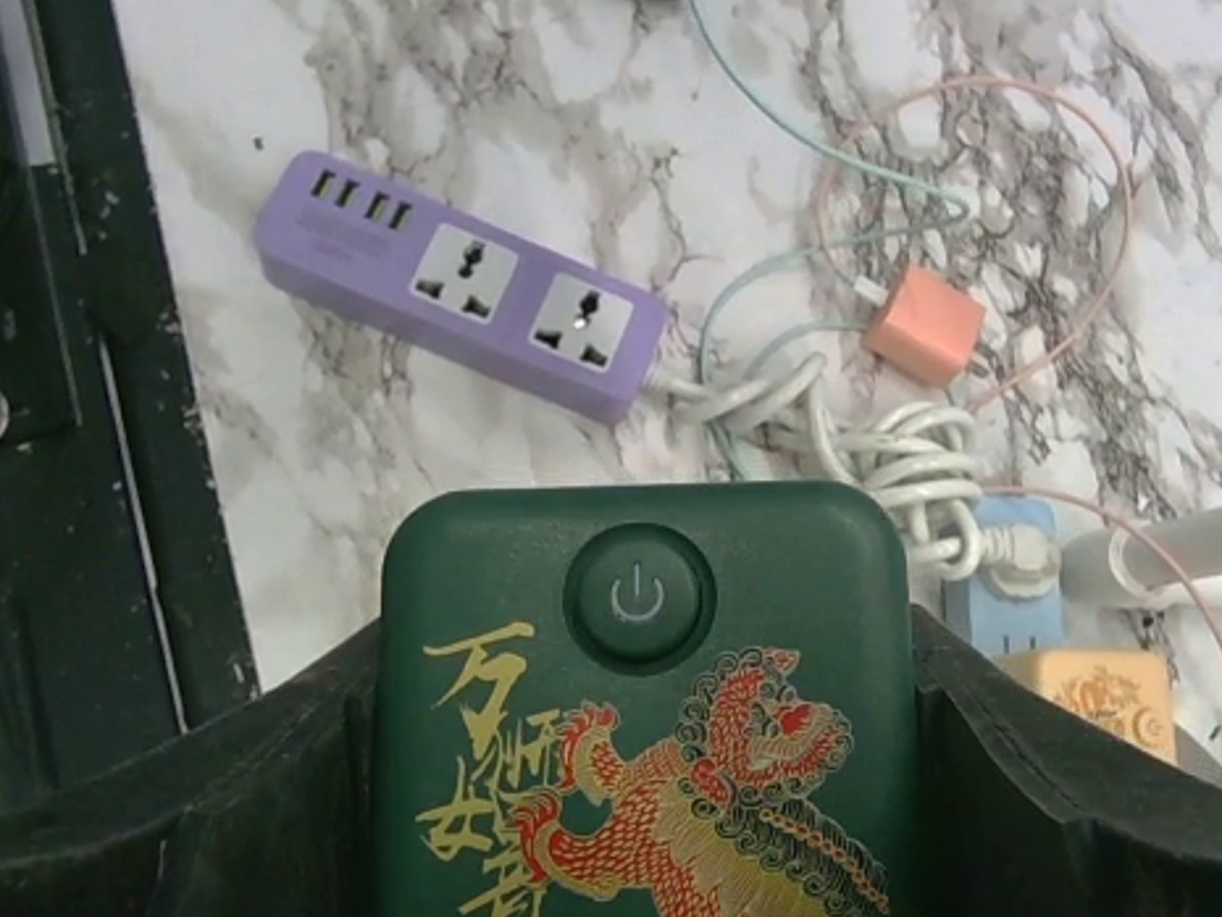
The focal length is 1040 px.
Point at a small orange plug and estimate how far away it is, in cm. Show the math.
Location: (926, 329)
Opposite edges: (887, 303), (973, 354)
Size in pixels = sqrt((973 - 887)^2 + (354 - 303)^2) = 100 px
Actual size: about 4.4 cm
Depth = focal length * actual size / size in pixels = 1040 * 4.4 / 100 = 45.8 cm
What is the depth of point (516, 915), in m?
0.100
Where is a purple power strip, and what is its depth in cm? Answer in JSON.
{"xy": [458, 319], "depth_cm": 40.0}
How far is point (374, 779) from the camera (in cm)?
10.7
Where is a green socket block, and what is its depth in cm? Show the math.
Location: (647, 758)
Opposite edges: (377, 772), (915, 757)
Size in pixels = sqrt((915 - 377)^2 + (772 - 757)^2) = 538 px
Actual size: about 5.4 cm
Depth = focal length * actual size / size in pixels = 1040 * 5.4 / 538 = 10.4 cm
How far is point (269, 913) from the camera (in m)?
0.084
